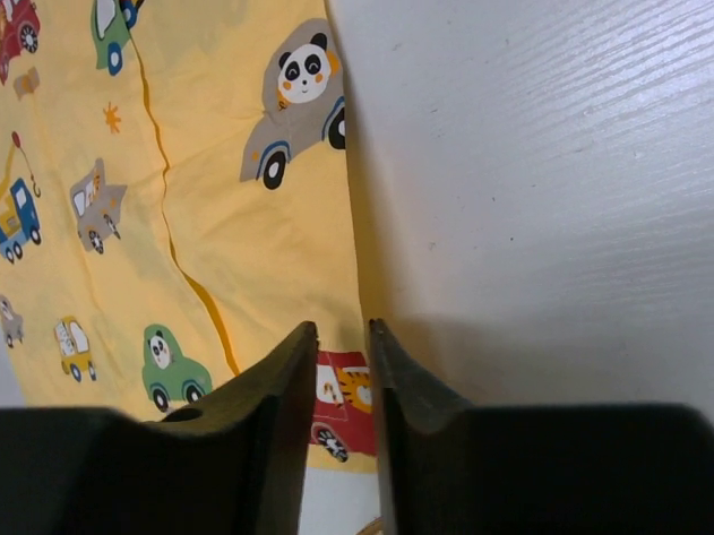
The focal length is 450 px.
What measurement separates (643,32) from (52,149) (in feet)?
1.265

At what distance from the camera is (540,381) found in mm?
145

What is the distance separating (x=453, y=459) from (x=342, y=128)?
0.487 ft

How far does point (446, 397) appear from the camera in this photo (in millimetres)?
82

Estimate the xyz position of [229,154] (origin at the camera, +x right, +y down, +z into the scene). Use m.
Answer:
(-0.062, -0.055, 0.217)

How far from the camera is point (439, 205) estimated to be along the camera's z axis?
0.511 feet

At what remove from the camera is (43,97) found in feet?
1.098

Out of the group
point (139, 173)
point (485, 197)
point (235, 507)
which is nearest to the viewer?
point (235, 507)

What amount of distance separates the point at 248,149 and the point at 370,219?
0.245 ft

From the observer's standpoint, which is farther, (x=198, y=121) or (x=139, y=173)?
(x=139, y=173)

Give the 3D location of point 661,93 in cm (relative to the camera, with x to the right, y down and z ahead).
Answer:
(7.8, -4.5, 11.3)

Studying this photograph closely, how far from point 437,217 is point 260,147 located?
92 millimetres

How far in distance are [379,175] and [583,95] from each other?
72mm

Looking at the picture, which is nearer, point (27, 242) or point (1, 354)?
point (27, 242)

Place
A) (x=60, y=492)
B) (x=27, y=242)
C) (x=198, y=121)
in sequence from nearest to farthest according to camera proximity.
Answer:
(x=60, y=492)
(x=198, y=121)
(x=27, y=242)

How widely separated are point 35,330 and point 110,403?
155 mm

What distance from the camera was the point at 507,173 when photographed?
140mm

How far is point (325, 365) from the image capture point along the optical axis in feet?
0.650

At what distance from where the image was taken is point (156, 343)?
298 millimetres

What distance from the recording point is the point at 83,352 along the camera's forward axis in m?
0.383

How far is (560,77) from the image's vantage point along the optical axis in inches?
4.97

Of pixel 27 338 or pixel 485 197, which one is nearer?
pixel 485 197

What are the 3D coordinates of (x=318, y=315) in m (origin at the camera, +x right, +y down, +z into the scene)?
(-0.017, 0.021, 0.199)
